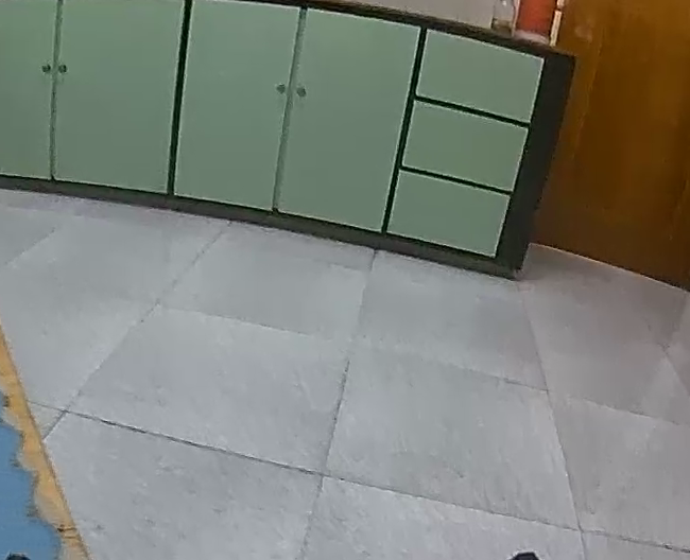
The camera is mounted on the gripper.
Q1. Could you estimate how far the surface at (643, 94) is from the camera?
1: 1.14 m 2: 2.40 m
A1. 2

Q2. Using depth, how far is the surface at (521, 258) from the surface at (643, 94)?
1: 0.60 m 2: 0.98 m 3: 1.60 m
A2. 2

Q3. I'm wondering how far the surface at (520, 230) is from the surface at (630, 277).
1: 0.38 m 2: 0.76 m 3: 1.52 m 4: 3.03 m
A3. 2

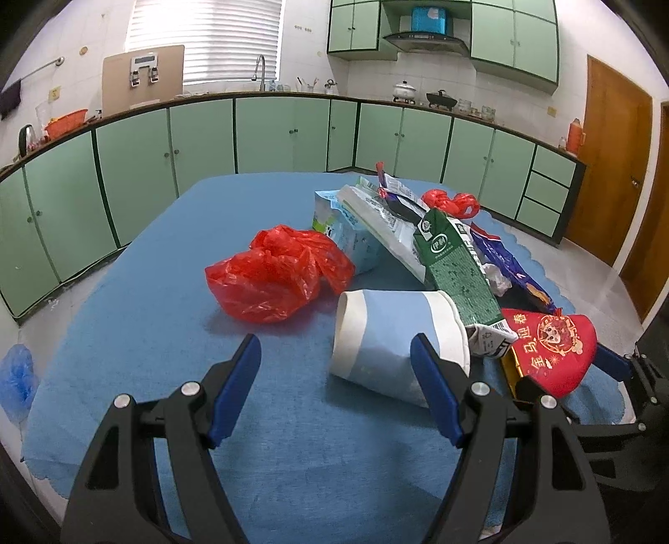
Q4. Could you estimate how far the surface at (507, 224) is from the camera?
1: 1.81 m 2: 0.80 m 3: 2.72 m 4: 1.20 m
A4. 1

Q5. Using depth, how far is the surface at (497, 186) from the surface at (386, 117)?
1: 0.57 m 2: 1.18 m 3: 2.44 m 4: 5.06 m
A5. 2

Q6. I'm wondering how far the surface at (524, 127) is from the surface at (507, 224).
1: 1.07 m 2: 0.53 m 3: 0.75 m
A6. 1

